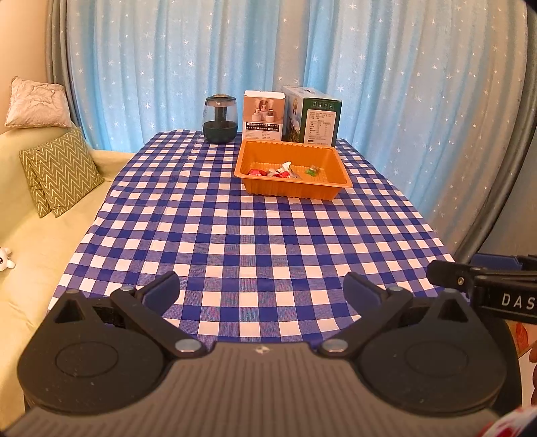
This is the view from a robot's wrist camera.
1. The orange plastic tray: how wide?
The orange plastic tray: about 27.3 centimetres.
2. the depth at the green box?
Roughly 69.4 centimetres.
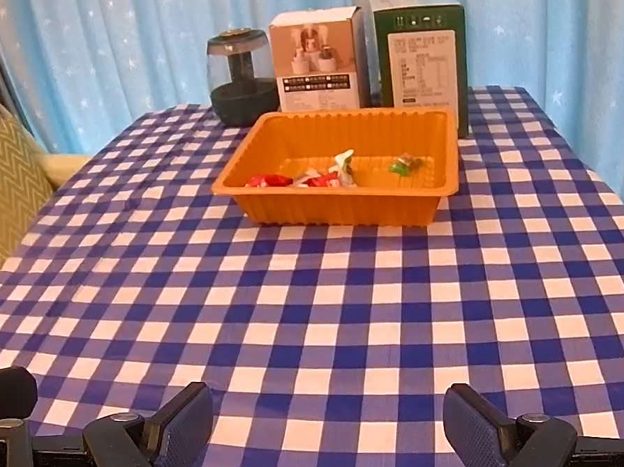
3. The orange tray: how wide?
The orange tray: about 27.3 centimetres.
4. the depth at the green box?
Roughly 65.4 centimetres.
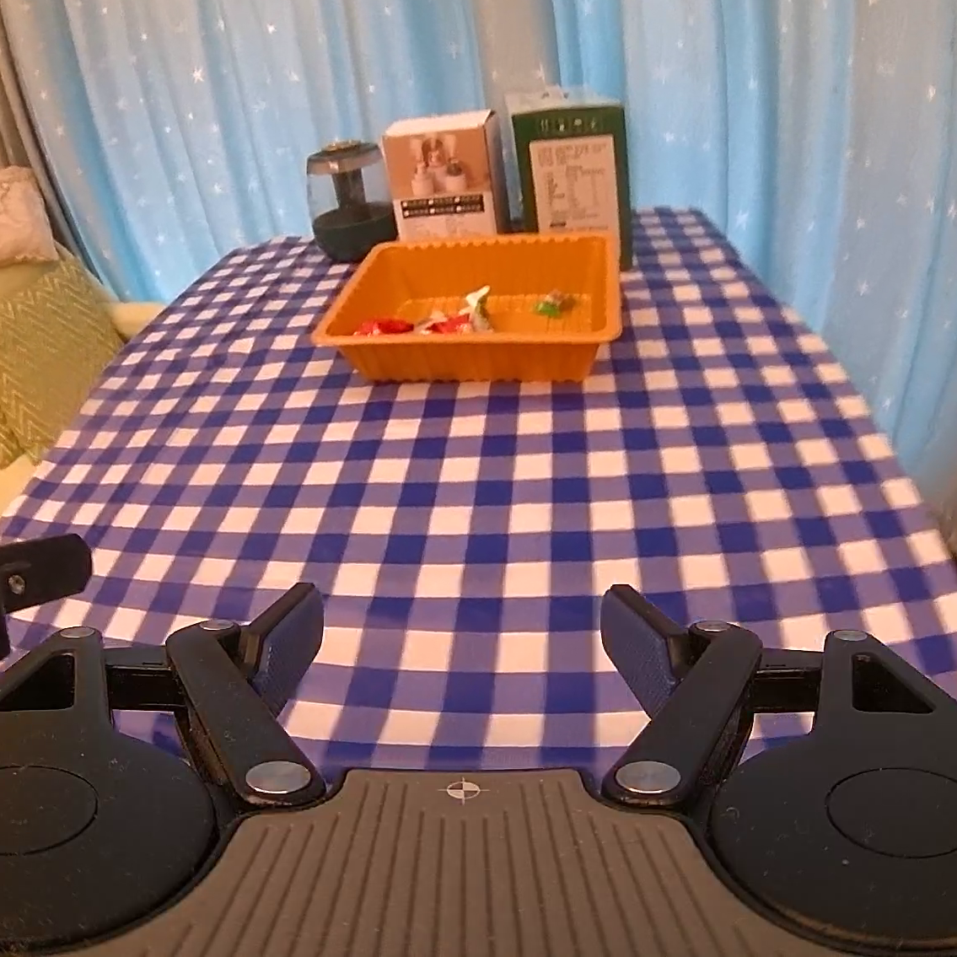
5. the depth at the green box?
Roughly 62.4 centimetres.
